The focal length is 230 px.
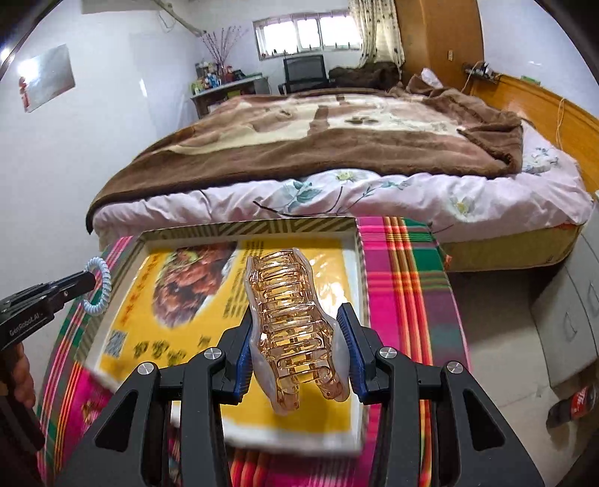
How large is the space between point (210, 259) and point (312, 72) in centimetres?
246.7

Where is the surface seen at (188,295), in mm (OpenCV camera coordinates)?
(-128, 52, 247)

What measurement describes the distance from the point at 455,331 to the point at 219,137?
0.887m

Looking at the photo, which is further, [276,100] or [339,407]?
[276,100]

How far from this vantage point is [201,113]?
201.7cm

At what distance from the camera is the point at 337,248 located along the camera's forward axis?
0.268m

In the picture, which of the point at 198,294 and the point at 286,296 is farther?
the point at 198,294

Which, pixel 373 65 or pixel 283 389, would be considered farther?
pixel 373 65

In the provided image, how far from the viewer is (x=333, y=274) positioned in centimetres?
24.3

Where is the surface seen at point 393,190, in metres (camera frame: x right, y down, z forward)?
(0.193, -0.122, 0.424)

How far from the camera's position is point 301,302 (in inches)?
3.97

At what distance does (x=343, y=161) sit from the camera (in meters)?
0.532

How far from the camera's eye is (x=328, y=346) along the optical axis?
8.6 centimetres

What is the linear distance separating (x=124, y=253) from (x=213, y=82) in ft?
7.866

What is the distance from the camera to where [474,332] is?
58.0 centimetres

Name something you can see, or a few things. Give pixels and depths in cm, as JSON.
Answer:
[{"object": "brown blanket", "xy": [318, 138], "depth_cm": 66.3}]

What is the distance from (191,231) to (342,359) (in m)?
0.282

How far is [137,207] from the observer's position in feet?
1.769
